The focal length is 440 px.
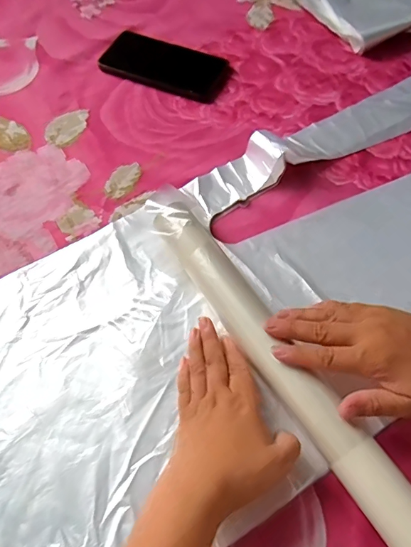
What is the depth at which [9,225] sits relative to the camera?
18.15 inches

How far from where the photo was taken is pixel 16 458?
1.156 ft

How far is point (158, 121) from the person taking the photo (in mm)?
533

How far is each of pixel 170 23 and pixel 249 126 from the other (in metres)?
0.229

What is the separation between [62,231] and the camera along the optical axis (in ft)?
1.504

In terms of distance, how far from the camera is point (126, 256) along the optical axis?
44.0 centimetres

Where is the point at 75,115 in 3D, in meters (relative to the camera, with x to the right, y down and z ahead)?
(-0.159, -0.193, 0.535)

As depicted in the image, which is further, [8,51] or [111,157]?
[8,51]

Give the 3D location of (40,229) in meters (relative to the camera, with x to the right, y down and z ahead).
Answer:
(-0.173, -0.046, 0.460)

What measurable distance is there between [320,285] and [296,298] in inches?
1.06

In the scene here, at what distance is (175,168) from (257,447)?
31.3 cm

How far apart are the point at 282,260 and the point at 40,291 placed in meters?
0.237

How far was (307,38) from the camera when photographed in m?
0.592

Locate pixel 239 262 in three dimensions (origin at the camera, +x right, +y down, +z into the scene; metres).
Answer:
(0.033, -0.011, 0.432)

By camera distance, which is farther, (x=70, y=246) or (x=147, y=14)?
(x=147, y=14)

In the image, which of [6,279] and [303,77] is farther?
[303,77]

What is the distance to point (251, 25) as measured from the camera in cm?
61.0

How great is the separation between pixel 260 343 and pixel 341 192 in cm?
21.1

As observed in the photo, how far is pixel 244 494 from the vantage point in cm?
28.1

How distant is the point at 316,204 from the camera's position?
471 mm

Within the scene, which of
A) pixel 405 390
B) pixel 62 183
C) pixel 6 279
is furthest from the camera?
pixel 62 183

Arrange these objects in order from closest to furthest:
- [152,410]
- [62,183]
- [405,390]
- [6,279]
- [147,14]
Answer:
[405,390], [152,410], [6,279], [62,183], [147,14]

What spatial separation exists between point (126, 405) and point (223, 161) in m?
0.280
